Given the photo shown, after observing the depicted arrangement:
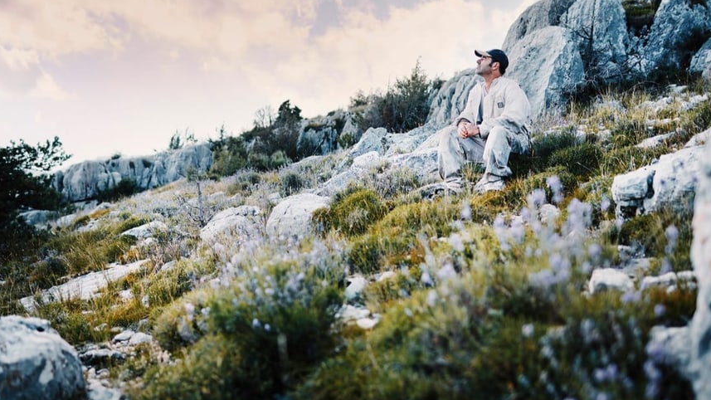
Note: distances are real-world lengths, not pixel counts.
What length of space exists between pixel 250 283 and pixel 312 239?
1.21 metres

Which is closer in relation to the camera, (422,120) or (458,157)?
(458,157)

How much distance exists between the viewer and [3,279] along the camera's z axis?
7484 mm

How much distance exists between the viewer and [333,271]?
3559 mm

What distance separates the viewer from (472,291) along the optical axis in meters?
2.29

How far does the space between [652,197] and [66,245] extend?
37.8 feet

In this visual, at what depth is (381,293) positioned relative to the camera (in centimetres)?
331

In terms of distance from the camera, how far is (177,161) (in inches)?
1320

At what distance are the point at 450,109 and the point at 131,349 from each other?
60.5 ft

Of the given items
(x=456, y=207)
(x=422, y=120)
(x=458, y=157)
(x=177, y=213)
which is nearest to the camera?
(x=456, y=207)

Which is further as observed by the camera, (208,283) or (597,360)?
(208,283)

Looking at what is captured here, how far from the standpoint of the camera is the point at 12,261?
853 centimetres

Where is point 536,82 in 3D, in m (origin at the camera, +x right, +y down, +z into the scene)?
(5.93, -3.85, 12.55)

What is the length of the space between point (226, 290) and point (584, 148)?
6306 millimetres

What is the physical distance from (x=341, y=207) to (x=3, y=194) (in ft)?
34.3

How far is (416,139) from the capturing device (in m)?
14.1

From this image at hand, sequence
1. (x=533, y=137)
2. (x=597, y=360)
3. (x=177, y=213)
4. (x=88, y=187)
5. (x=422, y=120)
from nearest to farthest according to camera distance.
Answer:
(x=597, y=360) < (x=533, y=137) < (x=177, y=213) < (x=422, y=120) < (x=88, y=187)

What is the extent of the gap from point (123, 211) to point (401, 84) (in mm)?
16867

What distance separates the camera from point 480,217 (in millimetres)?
4980

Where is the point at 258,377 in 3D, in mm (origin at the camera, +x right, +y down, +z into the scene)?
(-641, 1167, 2415)

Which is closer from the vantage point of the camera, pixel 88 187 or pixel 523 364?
pixel 523 364

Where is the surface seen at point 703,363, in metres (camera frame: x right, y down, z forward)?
(1.49, 0.70, 1.64)

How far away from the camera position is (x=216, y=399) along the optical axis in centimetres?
233
